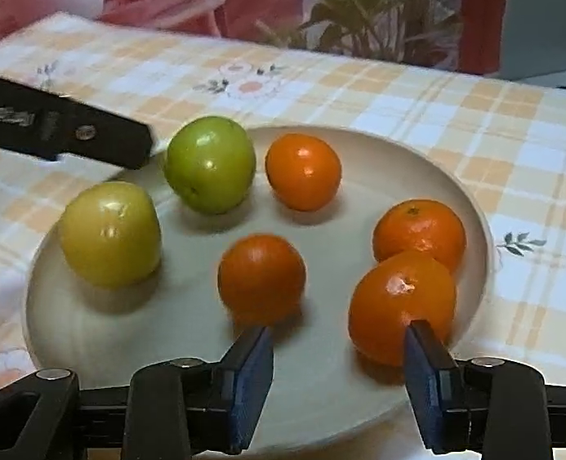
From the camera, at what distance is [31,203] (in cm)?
34.3

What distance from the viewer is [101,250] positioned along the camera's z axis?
0.245m

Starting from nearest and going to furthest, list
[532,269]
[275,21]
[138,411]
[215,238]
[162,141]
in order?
[138,411], [532,269], [215,238], [162,141], [275,21]

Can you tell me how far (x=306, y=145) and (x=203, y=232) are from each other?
65mm

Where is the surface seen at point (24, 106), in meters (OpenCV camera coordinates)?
(-0.071, -0.032, 0.153)

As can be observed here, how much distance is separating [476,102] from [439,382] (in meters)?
0.314

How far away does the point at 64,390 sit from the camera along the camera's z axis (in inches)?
3.41

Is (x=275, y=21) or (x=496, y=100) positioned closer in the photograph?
(x=496, y=100)

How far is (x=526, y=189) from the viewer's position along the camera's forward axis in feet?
0.981

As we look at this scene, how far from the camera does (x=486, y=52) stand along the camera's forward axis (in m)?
0.997

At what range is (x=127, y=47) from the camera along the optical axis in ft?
1.718

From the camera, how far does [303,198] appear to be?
287 mm

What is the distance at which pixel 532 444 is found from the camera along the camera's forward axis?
0.231ft

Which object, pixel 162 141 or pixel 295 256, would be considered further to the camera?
pixel 162 141

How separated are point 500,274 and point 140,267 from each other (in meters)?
0.155

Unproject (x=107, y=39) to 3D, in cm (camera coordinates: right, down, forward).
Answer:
(-17.3, -18.1, 55.5)

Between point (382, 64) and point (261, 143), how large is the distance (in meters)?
0.168

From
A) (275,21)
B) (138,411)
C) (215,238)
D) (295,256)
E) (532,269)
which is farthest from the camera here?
(275,21)

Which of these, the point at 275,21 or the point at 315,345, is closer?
the point at 315,345

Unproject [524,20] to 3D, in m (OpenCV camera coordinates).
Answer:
(0.592, -0.515, 1.361)

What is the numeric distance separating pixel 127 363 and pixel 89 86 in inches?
11.77

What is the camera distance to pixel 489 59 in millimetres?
1007

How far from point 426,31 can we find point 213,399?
91.6 cm
